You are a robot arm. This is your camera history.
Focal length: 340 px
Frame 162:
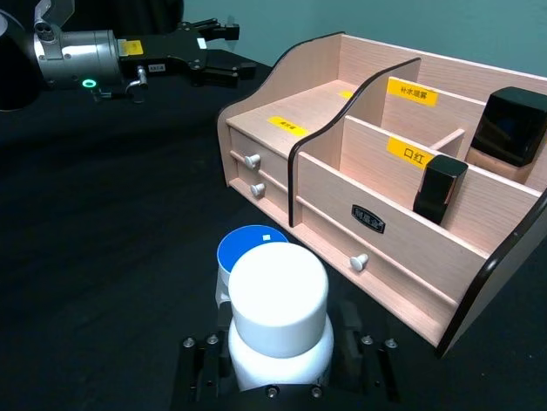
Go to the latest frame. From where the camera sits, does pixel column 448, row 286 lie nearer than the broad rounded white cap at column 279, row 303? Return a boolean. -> false
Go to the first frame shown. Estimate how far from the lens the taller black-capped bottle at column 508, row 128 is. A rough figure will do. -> 23 centimetres
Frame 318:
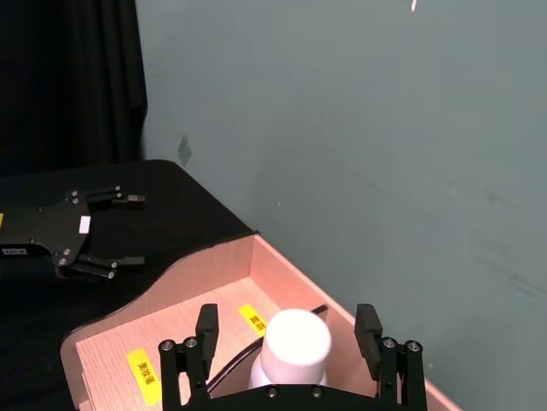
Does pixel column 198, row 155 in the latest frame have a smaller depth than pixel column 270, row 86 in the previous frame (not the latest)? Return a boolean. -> false
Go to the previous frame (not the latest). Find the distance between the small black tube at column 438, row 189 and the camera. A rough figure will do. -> 21 centimetres
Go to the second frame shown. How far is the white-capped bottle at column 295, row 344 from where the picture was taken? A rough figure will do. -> 17 centimetres
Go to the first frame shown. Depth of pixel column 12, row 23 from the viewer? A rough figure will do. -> 33 centimetres
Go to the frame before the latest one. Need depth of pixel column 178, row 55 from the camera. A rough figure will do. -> 38 centimetres
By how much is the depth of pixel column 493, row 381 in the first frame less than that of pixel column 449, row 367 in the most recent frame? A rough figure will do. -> 14 centimetres
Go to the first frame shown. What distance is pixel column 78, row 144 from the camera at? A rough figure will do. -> 50 centimetres
